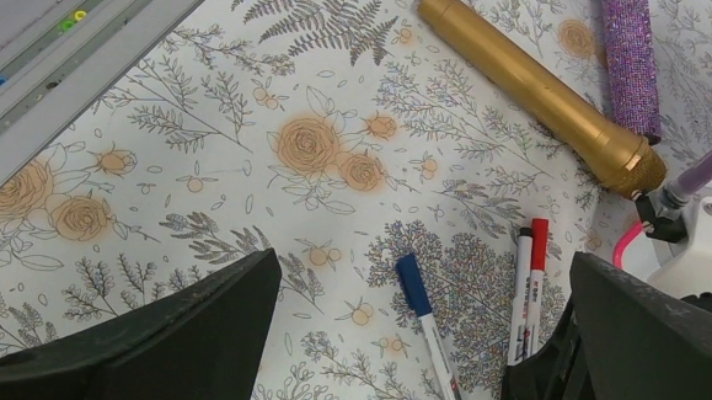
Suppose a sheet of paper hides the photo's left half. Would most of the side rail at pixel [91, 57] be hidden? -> yes
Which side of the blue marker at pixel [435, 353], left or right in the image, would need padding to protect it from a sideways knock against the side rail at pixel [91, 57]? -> left
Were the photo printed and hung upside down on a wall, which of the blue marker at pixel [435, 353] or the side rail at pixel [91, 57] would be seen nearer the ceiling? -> the blue marker
